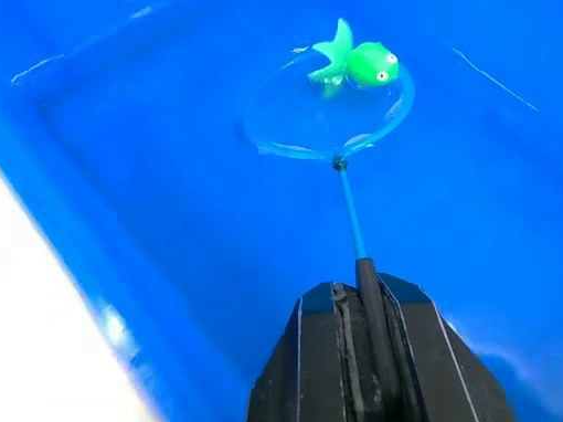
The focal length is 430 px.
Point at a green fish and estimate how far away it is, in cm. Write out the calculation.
Position in the image: (358, 61)
Opposite edges: (324, 93), (373, 42)
Size in pixels = sqrt((373 - 324)^2 + (93 - 42)^2) = 71 px
Real size: about 2.8 cm
Distance from the camera = focal length * real size / size in pixels = 430 * 2.8 / 71 = 17.0 cm
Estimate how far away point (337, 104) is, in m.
0.182
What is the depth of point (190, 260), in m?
0.164
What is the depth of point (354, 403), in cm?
6.1
